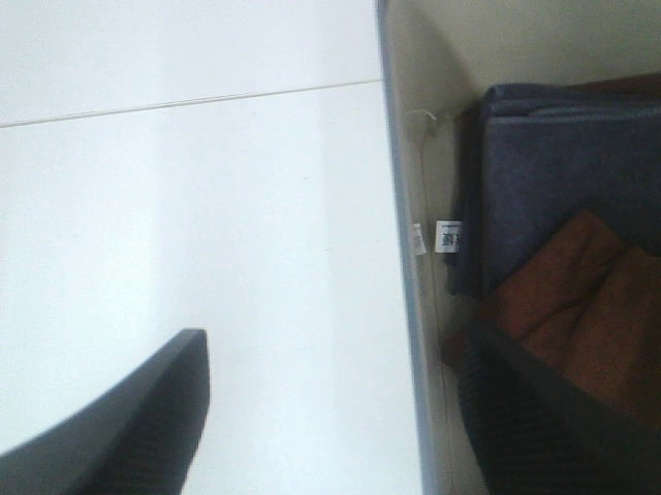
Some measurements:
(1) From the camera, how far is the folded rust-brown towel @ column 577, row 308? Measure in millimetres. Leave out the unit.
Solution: 344
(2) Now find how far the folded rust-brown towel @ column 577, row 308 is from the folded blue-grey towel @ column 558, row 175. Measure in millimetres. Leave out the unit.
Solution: 97
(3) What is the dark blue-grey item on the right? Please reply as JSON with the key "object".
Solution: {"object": "folded cloth, likely a towel"}
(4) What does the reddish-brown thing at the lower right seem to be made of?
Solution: Soft fabric
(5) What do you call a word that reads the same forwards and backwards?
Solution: It is called a palindrome.
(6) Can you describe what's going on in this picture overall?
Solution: A plain white surface with a thin seam fills the left side, next to a pale-walled compartment on the right. Inside the compartment are a folded blue-grey cloth and a rust-brown one. Two dark, blurry gripper fingers reach in from the bottom.
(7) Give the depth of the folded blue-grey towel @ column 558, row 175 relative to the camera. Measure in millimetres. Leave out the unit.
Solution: 378
